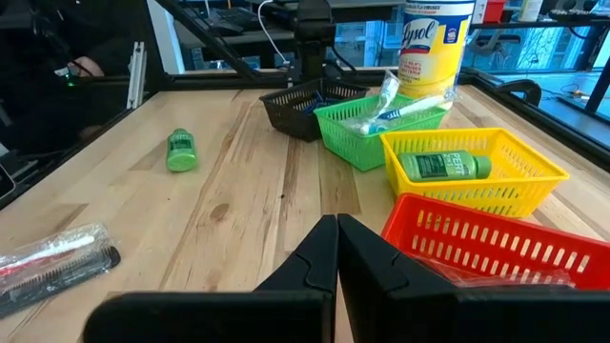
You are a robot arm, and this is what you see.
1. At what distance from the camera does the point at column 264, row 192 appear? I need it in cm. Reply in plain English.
The picture puts the point at column 264, row 192 at a depth of 37.2 centimeters.
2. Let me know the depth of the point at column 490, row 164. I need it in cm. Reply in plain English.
The point at column 490, row 164 lies at roughly 33.4 centimeters from the camera.
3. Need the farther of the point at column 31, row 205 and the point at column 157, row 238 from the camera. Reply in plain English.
Depth comparison of the point at column 31, row 205 and the point at column 157, row 238: the farther is the point at column 31, row 205.
